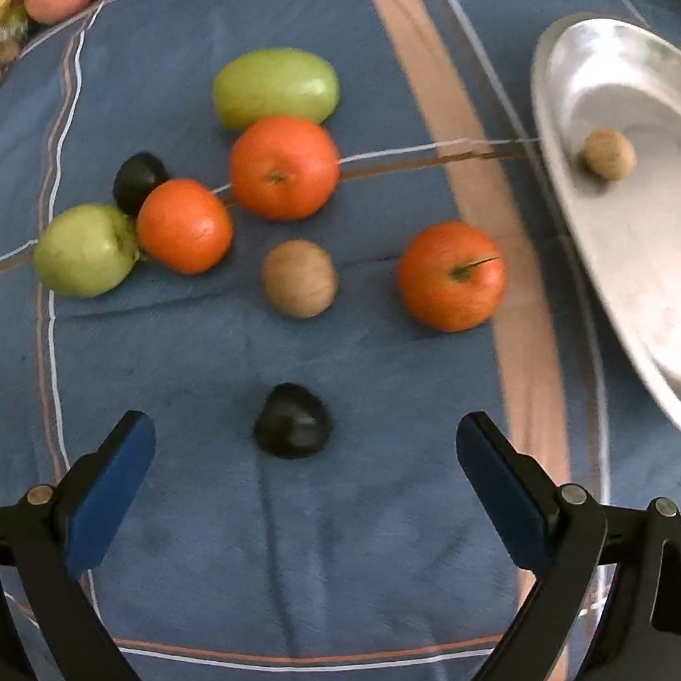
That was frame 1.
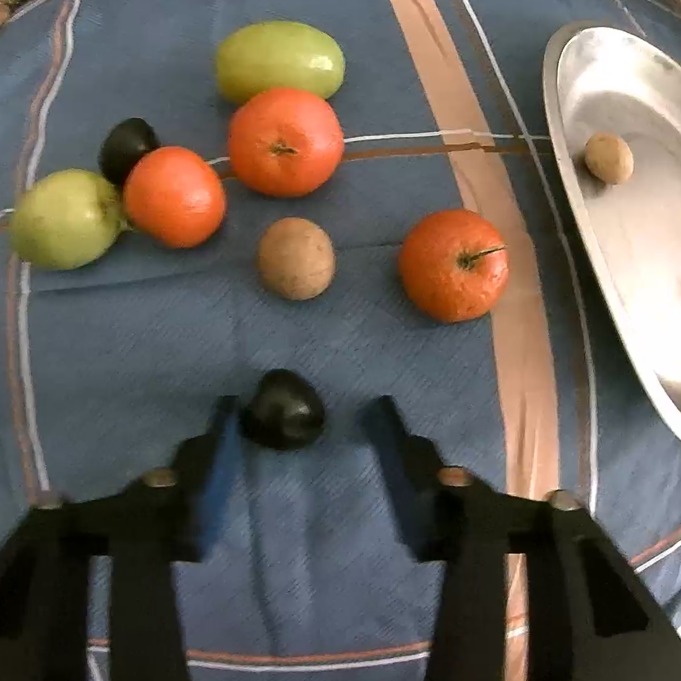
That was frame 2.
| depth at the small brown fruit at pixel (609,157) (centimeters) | 10.4 |
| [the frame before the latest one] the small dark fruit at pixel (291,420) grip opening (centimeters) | 2.5 |
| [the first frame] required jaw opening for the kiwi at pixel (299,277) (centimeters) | 2.5 |
